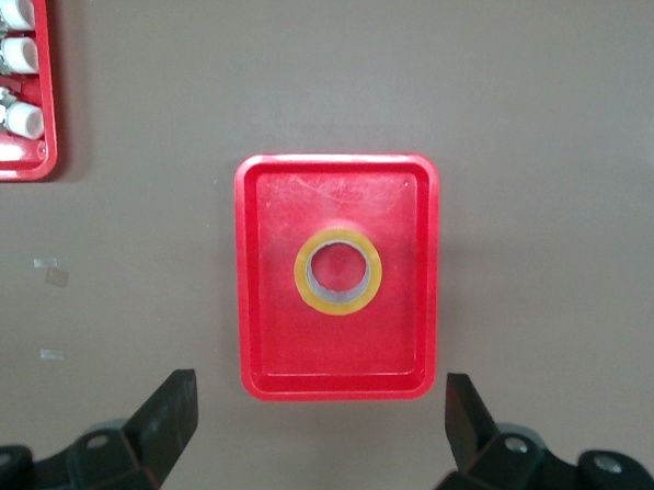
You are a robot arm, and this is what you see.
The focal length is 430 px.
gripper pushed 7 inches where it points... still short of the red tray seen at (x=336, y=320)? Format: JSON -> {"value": true}
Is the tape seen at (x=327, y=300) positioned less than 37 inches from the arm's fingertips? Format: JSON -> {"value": true}
